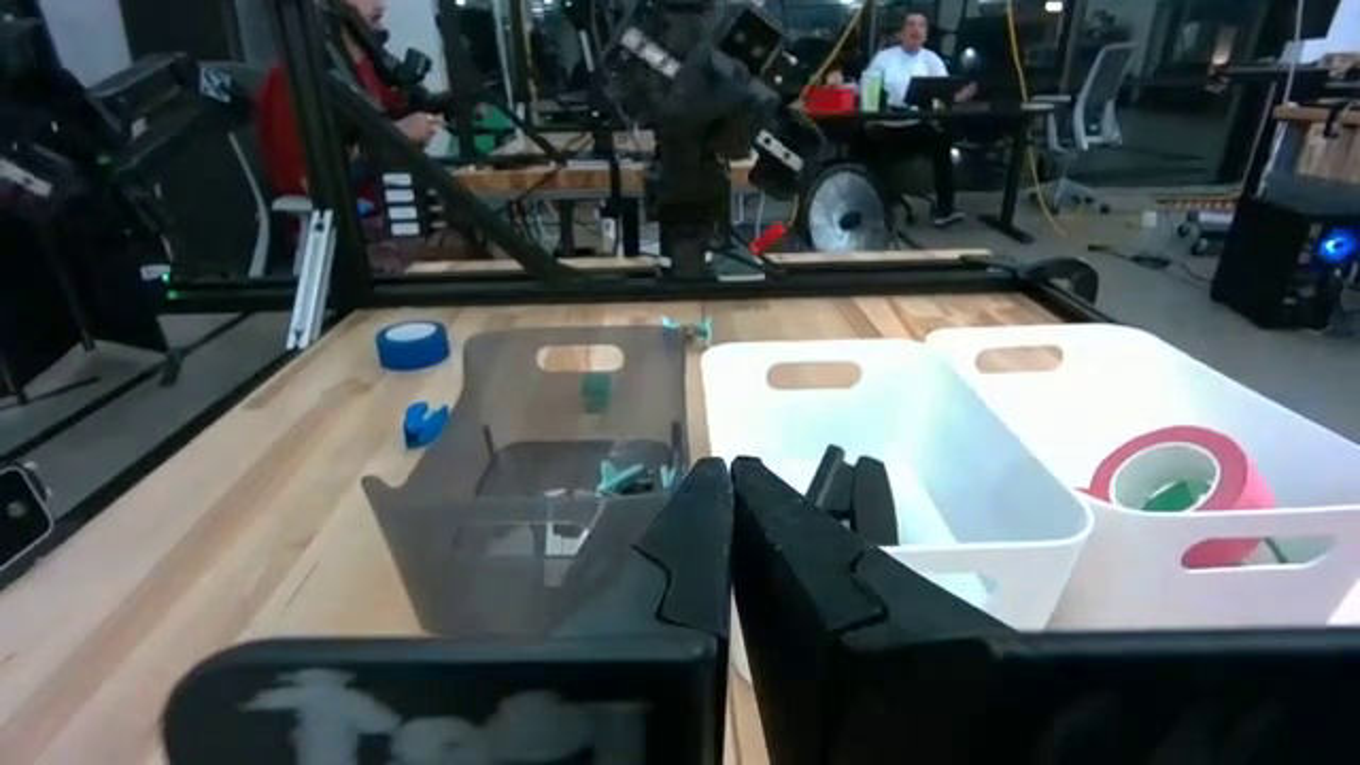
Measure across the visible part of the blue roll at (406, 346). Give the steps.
Actual span ≈ 6.0 cm
Endpoints: (377, 346), (449, 346)
Span in pixels = 449 - 377 = 72 px
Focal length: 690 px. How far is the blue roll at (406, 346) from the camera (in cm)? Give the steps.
Distance = focal length * actual span / span in pixels = 690 * 6.0 / 72 = 57.5 cm
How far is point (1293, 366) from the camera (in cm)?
254.2
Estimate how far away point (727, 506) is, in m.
0.087
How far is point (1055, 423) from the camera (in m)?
0.446
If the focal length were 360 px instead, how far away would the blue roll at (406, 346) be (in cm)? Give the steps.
Distance = focal length * actual span / span in pixels = 360 * 6.0 / 72 = 30.0 cm
